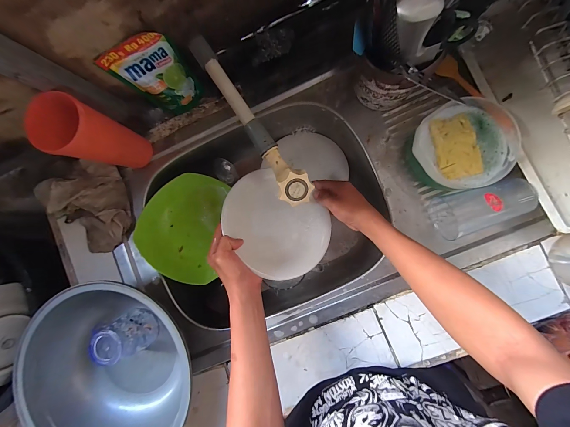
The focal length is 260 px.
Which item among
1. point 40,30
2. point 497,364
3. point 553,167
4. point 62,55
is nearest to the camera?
point 497,364

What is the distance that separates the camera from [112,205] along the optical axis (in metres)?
0.530

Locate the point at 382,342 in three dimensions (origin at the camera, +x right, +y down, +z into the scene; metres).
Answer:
(0.177, 0.233, 0.472)

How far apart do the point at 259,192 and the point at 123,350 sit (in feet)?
1.160

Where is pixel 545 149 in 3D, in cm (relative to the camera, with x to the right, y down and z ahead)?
(43.1, -10.6, 43.3)

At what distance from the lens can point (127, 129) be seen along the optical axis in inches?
19.41

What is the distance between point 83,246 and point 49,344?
0.611 feet

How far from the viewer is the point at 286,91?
1.705ft

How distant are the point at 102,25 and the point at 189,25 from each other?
0.399ft

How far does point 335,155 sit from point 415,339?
0.396m

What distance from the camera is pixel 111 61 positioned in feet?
1.337

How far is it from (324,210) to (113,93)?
43.9cm

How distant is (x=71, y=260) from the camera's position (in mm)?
557

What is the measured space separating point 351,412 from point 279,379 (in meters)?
0.222

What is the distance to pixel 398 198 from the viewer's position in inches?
19.09

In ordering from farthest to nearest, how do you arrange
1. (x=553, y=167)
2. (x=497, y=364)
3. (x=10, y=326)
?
1. (x=10, y=326)
2. (x=553, y=167)
3. (x=497, y=364)

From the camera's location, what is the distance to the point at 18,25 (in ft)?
1.017

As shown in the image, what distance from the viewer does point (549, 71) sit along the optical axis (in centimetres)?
44.4

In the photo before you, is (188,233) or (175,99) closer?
(175,99)

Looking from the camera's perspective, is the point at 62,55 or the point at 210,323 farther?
the point at 210,323

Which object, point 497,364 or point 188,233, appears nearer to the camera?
point 497,364

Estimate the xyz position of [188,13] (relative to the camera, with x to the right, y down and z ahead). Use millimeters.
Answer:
(-145, -301, 394)

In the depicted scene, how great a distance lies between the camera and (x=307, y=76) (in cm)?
52.3
